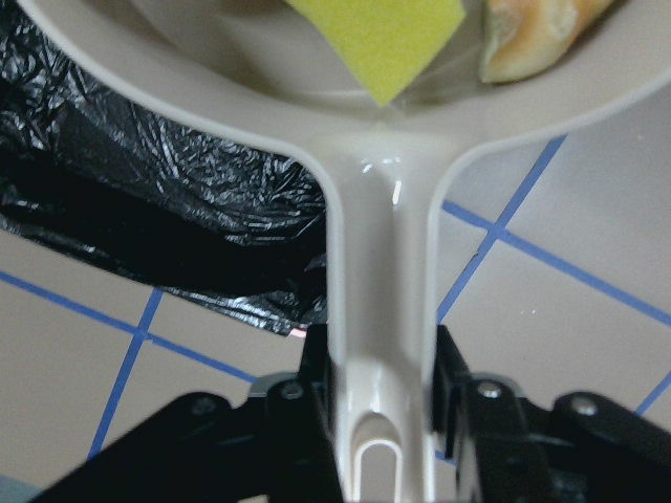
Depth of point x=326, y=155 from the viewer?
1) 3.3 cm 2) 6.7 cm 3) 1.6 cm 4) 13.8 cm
4) 13.8 cm
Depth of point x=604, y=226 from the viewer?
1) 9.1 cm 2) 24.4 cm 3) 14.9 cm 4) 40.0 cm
4) 40.0 cm
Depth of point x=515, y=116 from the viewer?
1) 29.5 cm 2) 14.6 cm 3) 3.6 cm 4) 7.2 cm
2) 14.6 cm
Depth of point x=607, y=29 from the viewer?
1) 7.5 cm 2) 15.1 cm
2) 15.1 cm
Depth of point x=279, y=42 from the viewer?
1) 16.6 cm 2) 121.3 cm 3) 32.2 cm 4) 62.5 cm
1) 16.6 cm
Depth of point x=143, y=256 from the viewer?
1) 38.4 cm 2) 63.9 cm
1) 38.4 cm
